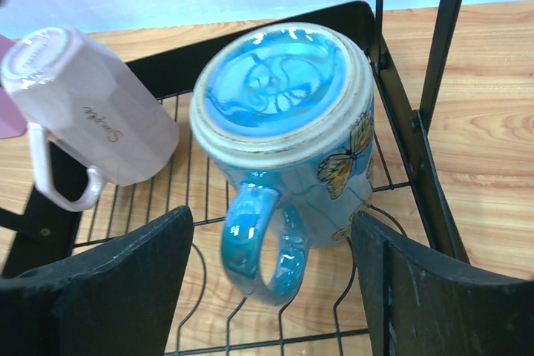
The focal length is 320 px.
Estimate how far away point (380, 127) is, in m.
0.277
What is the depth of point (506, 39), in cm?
29.5
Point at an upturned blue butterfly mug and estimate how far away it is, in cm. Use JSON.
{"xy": [284, 126], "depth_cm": 12.5}
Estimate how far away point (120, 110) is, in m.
0.230
